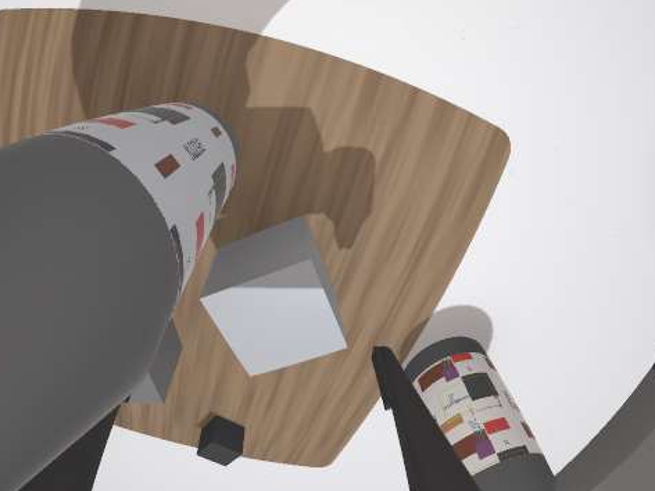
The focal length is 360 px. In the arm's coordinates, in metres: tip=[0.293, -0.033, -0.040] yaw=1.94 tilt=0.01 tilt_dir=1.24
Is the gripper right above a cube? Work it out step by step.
Cube: at (274, 298)
Spot straight below the gripper: (259, 327)
Offset right in the picture ≈ 0.005 m
Offset up in the picture ≈ 0.014 m
Picture right, in the arm's axes = (cos(yaw), sin(yaw)) = (cos(1.94), sin(1.94)) = (-0.361, 0.933)
Picture up, in the arm's axes = (-sin(yaw), cos(yaw)) = (-0.933, -0.361)
Move = offset right × picture right + offset up × picture up = 0.005 × (-0.361, 0.933) + 0.014 × (-0.933, -0.361) = (-0.015, 0.000) m
Goal = tip + move = (0.293, -0.033) + (-0.015, 0.000) = (0.278, -0.033) m
Length of the move = √((-0.015)² + 0.000²) = 0.015 m
Lined up (within 0.02 m)? 0.015 < 0.02, so yes
